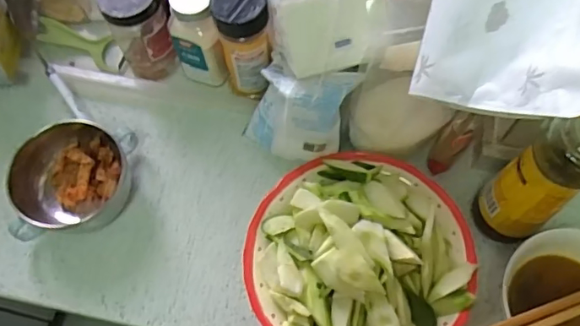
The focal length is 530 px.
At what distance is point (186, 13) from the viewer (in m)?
0.51

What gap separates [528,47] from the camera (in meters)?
0.33

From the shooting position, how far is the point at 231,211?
54.2cm

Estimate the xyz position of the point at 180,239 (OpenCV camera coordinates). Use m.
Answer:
(-0.111, 0.077, 0.535)

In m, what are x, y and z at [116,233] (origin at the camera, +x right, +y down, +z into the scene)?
(-0.178, 0.073, 0.547)

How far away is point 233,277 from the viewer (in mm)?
520

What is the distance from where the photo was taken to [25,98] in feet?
2.00

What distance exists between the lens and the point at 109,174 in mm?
541

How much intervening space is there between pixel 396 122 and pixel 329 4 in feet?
0.43

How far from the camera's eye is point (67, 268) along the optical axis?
1.752 ft

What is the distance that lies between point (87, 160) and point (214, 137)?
13.2cm

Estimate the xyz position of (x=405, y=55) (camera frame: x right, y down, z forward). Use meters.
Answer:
(0.090, -0.083, 0.406)

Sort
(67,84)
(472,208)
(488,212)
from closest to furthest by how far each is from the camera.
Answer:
(488,212)
(472,208)
(67,84)

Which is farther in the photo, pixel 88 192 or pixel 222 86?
pixel 222 86

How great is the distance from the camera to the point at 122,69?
0.61m

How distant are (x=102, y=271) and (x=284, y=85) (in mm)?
260

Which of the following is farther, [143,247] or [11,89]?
[11,89]

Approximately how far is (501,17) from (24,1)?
0.52 m

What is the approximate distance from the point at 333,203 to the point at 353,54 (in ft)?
0.43

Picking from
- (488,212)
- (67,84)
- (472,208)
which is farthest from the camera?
(67,84)

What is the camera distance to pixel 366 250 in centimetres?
44.1

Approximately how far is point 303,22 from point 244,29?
0.253 ft

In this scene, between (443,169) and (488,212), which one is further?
(443,169)
